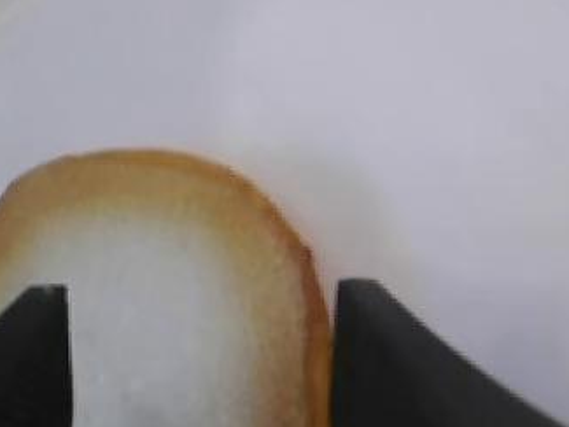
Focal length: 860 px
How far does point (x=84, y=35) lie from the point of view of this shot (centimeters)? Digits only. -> 19.8
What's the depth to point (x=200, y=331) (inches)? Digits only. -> 6.5
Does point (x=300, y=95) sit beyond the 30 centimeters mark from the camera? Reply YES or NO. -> NO
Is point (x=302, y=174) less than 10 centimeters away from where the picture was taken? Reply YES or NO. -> NO
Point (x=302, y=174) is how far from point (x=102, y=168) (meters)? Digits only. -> 0.042
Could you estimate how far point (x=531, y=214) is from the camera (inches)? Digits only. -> 6.2
